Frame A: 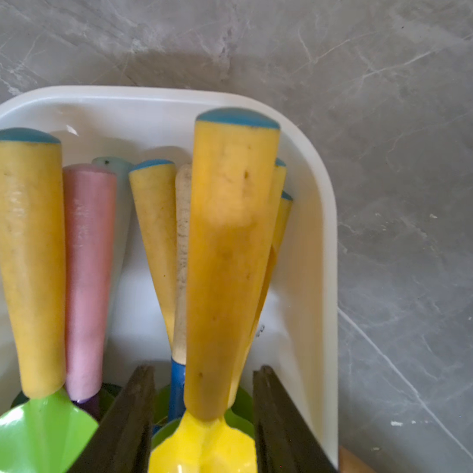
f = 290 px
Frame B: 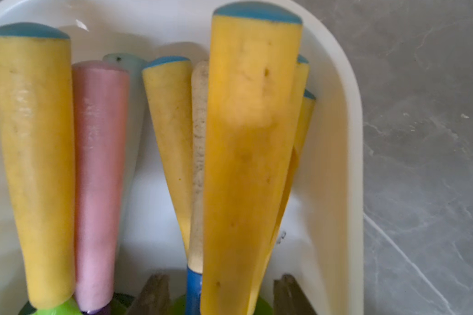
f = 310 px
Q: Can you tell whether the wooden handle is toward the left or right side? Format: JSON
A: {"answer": "left"}
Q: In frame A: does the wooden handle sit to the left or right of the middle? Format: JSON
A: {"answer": "left"}
